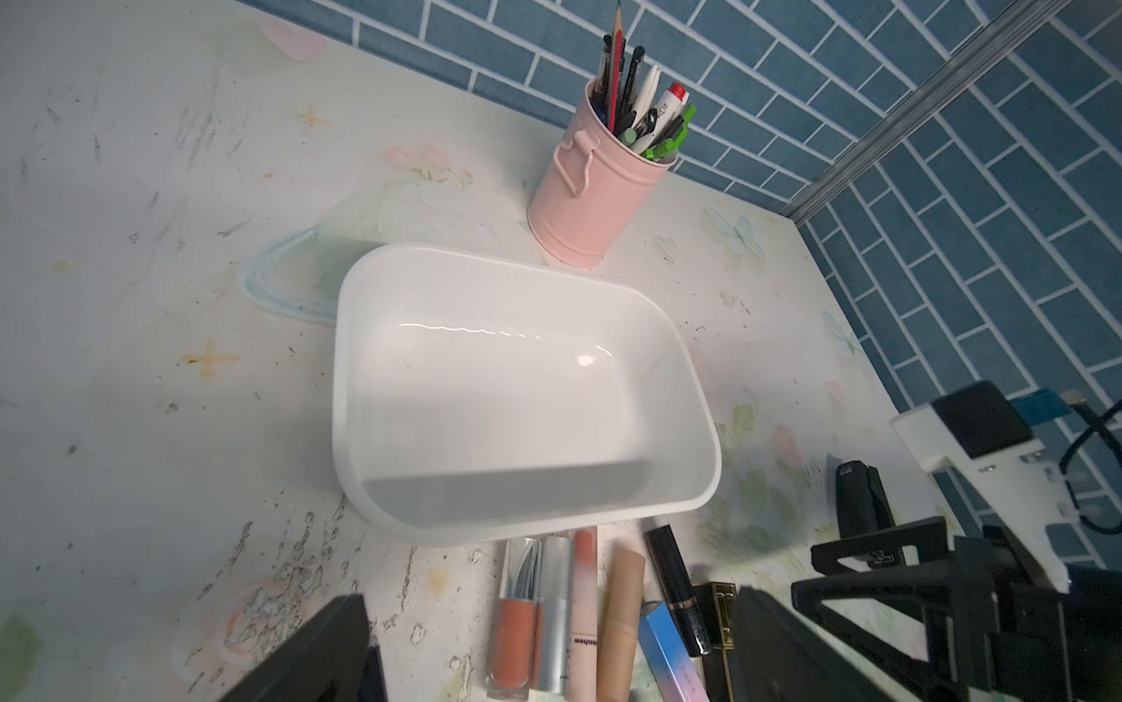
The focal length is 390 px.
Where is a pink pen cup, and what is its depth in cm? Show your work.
Pixel: (598, 183)
Edge pixels: (539, 243), (618, 140)
Apparent span = √((618 - 539)² + (243 - 140)²) = 130 px
Real span ≈ 11.4 cm
Depth = focal length × real span / apparent span = 390 × 11.4 / 130 = 34.2 cm
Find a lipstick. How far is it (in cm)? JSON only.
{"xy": [660, 537], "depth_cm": 28.2}
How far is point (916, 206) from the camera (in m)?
0.61
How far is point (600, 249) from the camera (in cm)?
38.7
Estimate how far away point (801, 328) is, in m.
0.57
